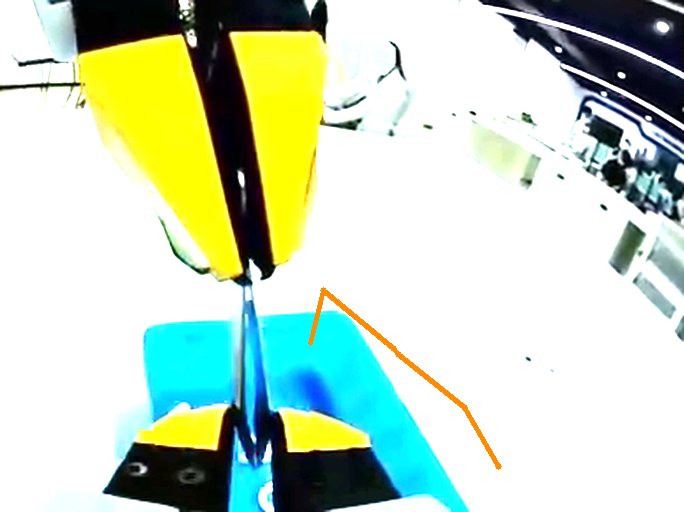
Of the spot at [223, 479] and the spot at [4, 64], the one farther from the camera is the spot at [4, 64].
